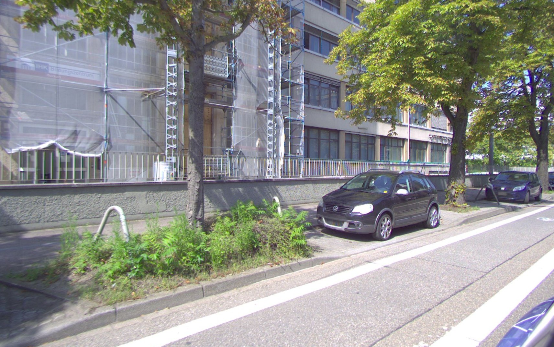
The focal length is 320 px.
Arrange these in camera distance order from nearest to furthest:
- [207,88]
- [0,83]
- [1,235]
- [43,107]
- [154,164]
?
[207,88]
[1,235]
[154,164]
[0,83]
[43,107]

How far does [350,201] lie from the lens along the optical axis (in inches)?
284

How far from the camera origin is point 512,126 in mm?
20807

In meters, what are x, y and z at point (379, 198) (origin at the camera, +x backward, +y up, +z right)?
(-7.17, -0.52, 2.24)

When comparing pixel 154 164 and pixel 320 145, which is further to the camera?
pixel 320 145

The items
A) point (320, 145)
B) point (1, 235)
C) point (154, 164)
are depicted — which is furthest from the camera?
point (320, 145)

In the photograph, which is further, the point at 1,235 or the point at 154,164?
the point at 154,164

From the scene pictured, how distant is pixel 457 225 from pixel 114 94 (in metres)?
12.2

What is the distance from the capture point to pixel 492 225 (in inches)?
358

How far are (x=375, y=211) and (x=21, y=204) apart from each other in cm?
748

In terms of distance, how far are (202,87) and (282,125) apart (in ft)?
41.2

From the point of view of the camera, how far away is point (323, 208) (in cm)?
755

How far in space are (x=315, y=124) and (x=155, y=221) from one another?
19756 millimetres

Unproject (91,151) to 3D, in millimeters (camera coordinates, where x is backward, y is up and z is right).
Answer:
(-12364, 837, -7309)

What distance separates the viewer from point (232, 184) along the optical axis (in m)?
10.1

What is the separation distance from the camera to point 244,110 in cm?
1686

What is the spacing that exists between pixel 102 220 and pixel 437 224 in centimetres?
863

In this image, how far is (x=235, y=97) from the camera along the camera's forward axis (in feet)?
50.3

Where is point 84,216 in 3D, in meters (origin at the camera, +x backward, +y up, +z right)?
(-7.36, -0.97, -4.48)

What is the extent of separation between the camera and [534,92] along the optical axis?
20.3 metres

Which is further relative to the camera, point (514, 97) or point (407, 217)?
point (514, 97)

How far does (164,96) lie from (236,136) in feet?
12.3

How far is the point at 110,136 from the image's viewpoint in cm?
1180
